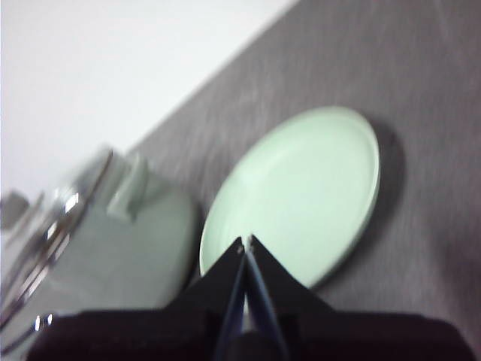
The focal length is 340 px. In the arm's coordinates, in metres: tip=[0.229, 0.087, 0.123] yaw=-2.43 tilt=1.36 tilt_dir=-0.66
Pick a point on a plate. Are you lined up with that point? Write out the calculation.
Plate: pixel (301, 192)
Where the gripper would land, going straight down: (392, 353)
Error right in the picture: about -0.029 m
Error up in the picture: about 0.153 m
Picture right, in the arm's axes = (cos(yaw), sin(yaw)) = (cos(-2.43), sin(-2.43)) = (-0.757, -0.653)
Picture up, in the arm's axes = (-sin(yaw), cos(yaw)) = (0.653, -0.757)
Move = error right * picture right + error up * picture up = -0.029 * (-0.757, -0.653) + 0.153 * (0.653, -0.757) = (0.122, -0.097) m
New position = tip + move = (0.229, 0.087) + (0.122, -0.097) = (0.351, -0.010) m
Length of the move = sqrt(0.122^2 + (-0.097)^2) = 0.156 m
Lined up (within 0.02 m)? 0.156 >= 0.02, so no
